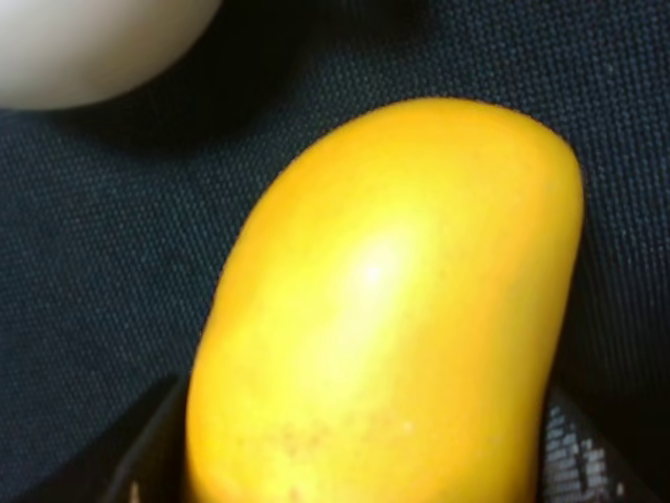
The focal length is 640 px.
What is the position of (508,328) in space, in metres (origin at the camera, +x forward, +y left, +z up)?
(0.094, -0.025, -0.011)

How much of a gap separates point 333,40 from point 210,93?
0.03 metres

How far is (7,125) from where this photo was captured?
16.3 cm

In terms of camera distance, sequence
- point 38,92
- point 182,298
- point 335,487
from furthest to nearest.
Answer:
point 182,298 > point 38,92 > point 335,487

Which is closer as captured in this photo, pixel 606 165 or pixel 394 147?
pixel 394 147

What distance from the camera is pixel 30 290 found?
6.84 inches

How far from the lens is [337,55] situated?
0.486ft

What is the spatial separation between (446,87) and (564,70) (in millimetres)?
26

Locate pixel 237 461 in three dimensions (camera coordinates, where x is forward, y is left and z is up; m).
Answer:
(0.092, 0.014, -0.030)

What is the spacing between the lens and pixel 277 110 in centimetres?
15.3

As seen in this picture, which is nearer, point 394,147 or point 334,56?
point 394,147

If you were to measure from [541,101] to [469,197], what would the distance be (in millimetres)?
63

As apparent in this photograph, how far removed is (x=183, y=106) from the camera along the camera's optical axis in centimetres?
15.6

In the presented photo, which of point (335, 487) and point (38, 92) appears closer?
point (335, 487)

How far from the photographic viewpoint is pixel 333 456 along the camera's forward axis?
88mm

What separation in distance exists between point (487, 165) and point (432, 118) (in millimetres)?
13

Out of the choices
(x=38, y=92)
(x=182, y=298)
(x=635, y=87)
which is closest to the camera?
(x=38, y=92)

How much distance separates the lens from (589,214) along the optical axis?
0.15 metres

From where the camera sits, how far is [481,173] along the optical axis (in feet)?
0.31

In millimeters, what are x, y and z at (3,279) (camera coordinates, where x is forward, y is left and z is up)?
(174, 90, -7)

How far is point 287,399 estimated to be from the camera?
0.09m

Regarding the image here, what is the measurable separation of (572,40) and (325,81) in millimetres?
55

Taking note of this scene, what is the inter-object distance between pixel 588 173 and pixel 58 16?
0.11 meters
